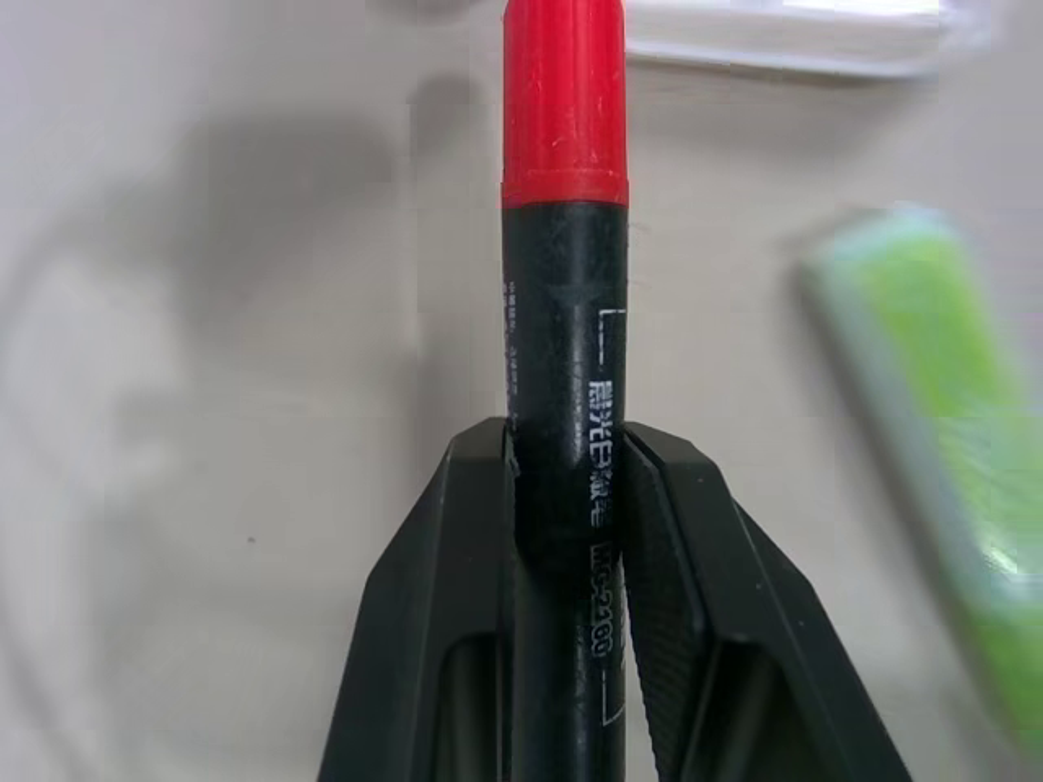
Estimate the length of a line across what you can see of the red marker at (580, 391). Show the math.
Actual span: about 1.6 cm
Endpoints: (509, 391), (623, 391)
Apparent span = 623 - 509 = 114 px
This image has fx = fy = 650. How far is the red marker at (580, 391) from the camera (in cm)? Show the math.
Distance from the camera = focal length * actual span / apparent span = 650 * 1.6 / 114 = 9.1 cm
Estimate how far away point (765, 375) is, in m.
0.15
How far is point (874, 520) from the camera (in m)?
0.14
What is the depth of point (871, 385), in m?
0.14
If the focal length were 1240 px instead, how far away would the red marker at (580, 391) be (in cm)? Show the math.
Distance from the camera = focal length * actual span / apparent span = 1240 * 1.6 / 114 = 17.4 cm
